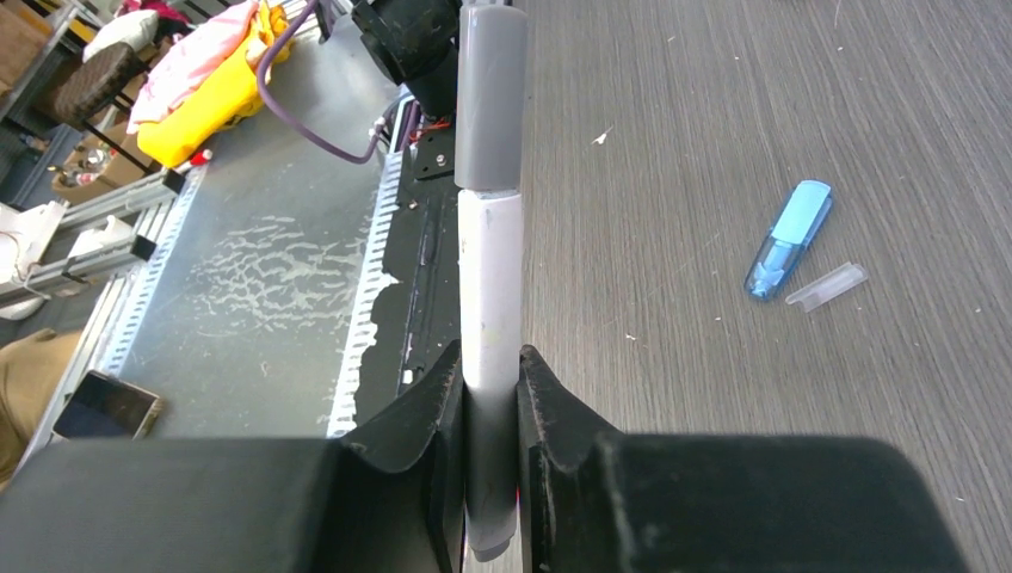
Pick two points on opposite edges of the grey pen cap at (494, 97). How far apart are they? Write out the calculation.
Physical size: about 1.2 cm
Edges: (457, 96), (523, 99)
Size in the image = sqrt((523 - 457)^2 + (99 - 96)^2) = 66 px
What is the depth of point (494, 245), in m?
0.098
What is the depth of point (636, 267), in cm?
37.7
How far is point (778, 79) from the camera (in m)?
0.400
